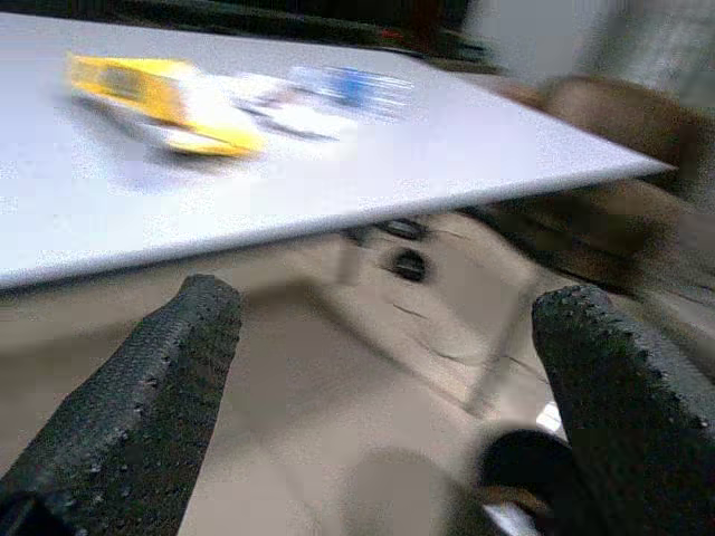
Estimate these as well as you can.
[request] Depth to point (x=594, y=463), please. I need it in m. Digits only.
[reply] 0.08
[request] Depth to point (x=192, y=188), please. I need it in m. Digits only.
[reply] 0.36
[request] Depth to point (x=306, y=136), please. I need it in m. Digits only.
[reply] 0.50
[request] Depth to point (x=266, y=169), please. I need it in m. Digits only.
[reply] 0.41
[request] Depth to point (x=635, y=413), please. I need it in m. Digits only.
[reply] 0.07
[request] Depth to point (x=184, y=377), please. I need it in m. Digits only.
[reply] 0.07
